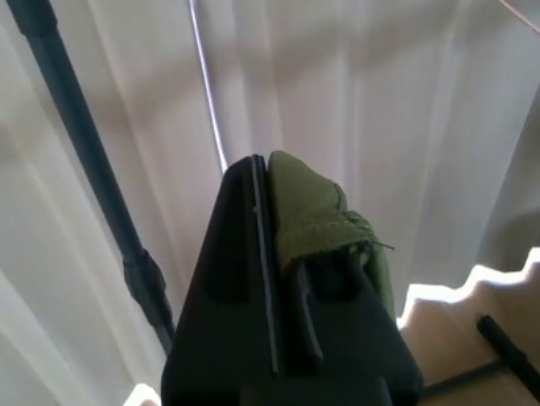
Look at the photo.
more distant of pixel column 75, row 361 / pixel column 136, row 4: pixel column 75, row 361
more distant of pixel column 431, row 347 / pixel column 359, row 189: pixel column 431, row 347
depth at pixel column 7, row 299: 71.7 centimetres
